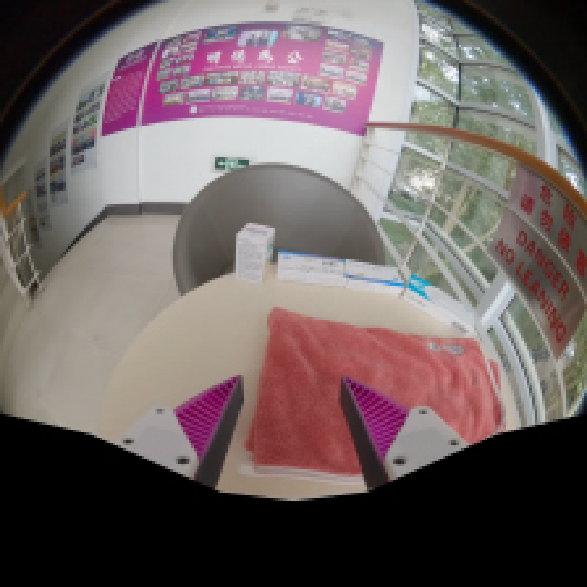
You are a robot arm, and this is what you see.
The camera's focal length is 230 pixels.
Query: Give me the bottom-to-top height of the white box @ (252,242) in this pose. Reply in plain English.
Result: It's 6.8 cm tall.
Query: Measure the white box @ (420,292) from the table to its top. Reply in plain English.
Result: I'd say 2.0 cm.
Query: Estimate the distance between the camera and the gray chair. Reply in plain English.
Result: Roughly 92.0 cm.
